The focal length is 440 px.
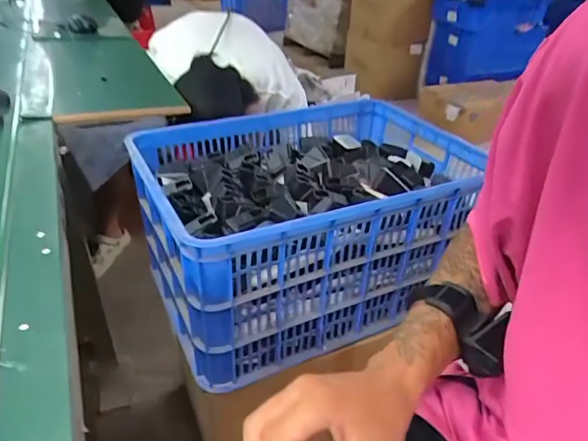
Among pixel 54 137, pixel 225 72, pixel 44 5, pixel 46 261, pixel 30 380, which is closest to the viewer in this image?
pixel 30 380

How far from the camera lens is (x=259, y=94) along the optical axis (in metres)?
1.10

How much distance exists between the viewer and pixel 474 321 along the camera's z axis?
1.285 feet

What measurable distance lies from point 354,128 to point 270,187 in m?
0.36

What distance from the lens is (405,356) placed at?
361 millimetres

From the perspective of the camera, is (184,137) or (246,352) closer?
(246,352)

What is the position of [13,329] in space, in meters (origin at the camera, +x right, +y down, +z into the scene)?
(-0.241, 0.093, 0.378)

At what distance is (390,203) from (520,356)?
0.35 metres

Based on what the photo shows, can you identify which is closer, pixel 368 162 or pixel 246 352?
pixel 246 352

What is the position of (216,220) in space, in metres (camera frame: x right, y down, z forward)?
(-0.118, 0.000, 0.674)

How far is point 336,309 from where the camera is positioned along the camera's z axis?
2.417ft

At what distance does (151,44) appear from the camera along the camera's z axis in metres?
1.44

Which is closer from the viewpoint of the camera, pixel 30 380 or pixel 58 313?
pixel 30 380

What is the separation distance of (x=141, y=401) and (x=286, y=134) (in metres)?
0.78

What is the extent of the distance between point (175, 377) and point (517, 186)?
106.8cm

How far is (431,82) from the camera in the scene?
8.417 feet

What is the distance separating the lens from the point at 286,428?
293 millimetres

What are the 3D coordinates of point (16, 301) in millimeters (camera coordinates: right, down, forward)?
(-256, 75, 407)

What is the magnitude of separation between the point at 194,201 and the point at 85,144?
0.910 feet

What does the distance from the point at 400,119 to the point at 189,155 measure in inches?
17.86

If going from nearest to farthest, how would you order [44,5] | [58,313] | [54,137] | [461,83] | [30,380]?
[30,380]
[58,313]
[54,137]
[44,5]
[461,83]

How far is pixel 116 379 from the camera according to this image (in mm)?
1126

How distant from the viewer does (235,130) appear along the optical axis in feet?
2.97
